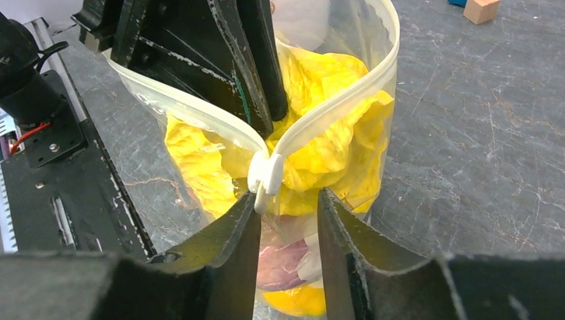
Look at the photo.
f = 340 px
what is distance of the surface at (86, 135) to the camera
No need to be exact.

45 centimetres

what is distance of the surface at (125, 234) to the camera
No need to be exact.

36 centimetres

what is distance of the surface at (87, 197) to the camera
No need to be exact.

39 centimetres

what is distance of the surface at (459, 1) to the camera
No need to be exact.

49 centimetres

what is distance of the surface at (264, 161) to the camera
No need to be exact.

13 centimetres

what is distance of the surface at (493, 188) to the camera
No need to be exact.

32 centimetres

